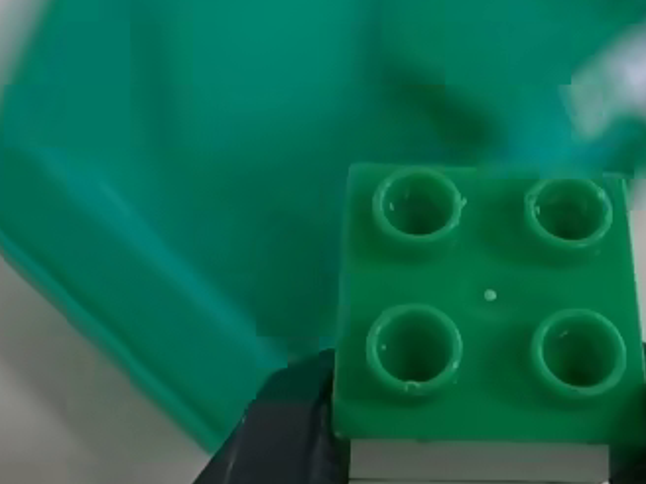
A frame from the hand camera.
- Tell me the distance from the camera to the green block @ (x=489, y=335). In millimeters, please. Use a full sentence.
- The green block @ (x=489, y=335) is at a depth of 81 millimeters.
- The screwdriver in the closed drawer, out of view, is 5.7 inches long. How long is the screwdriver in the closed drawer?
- The screwdriver in the closed drawer is 5.7 inches long.
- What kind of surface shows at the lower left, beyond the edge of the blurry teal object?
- A plain, pale surface
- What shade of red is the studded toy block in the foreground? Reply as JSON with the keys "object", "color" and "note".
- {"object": "studded toy block", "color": "green", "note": "The block is green, not red."}
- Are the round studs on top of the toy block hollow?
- Yes, the round studs are hollow in the middle.
